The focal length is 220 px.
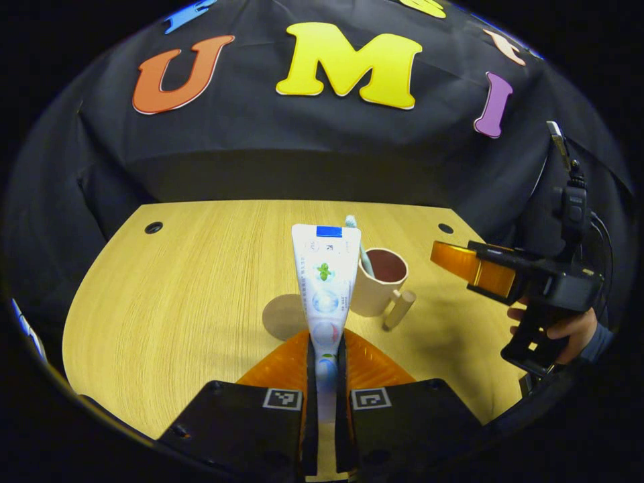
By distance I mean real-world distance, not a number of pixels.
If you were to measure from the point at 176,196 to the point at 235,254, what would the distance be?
33.4 cm

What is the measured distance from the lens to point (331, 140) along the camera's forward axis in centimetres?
49.8

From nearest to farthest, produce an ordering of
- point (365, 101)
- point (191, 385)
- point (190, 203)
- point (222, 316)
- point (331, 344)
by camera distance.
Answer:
point (331, 344) < point (191, 385) < point (222, 316) < point (365, 101) < point (190, 203)

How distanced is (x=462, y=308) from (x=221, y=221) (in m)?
0.614

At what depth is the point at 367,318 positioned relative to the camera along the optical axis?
0.332m

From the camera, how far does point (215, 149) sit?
0.456 meters

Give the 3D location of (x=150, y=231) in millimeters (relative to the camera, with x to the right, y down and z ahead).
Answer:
(-453, -35, 434)

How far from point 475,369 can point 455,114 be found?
71.9 centimetres

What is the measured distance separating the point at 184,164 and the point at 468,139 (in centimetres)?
84.5

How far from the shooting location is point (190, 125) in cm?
38.6

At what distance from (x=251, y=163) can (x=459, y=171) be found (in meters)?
0.659

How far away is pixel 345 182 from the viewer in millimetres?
608

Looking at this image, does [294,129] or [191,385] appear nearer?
[191,385]

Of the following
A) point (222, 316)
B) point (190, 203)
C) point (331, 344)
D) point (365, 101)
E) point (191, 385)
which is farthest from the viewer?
point (190, 203)

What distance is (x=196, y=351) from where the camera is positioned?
0.235 m

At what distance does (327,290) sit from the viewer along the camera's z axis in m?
0.115

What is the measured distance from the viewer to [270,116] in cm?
42.7

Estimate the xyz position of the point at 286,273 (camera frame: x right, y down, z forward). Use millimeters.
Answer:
(-68, 69, 403)

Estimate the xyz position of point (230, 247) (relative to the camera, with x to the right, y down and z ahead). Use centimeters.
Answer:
(-20.0, 1.3, 43.9)

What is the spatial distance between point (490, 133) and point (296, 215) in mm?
715

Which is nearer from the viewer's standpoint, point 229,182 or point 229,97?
point 229,97

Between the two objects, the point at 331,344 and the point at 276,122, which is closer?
the point at 331,344

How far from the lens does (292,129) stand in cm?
46.3
